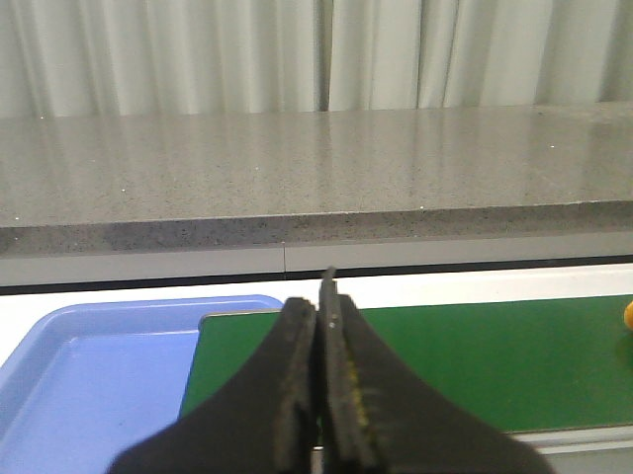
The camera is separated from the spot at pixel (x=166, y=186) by 671 mm.
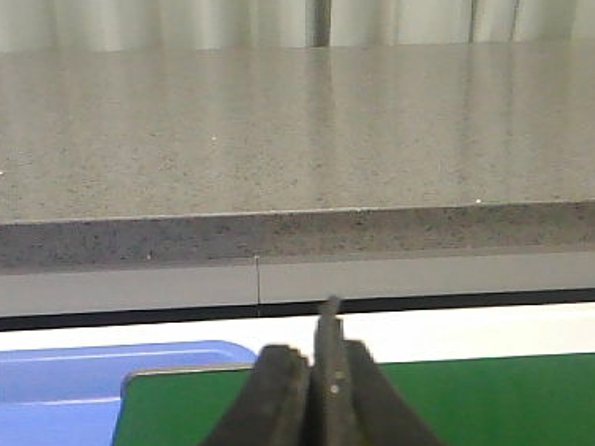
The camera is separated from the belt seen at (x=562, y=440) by 387 mm.
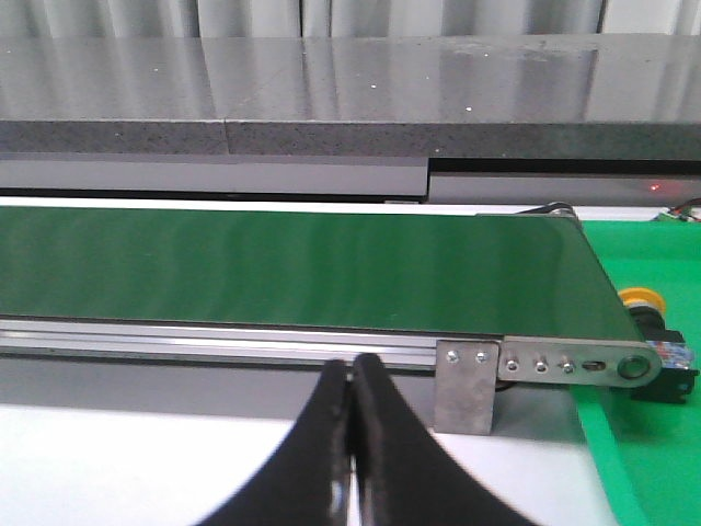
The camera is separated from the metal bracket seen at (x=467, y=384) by 299 mm.
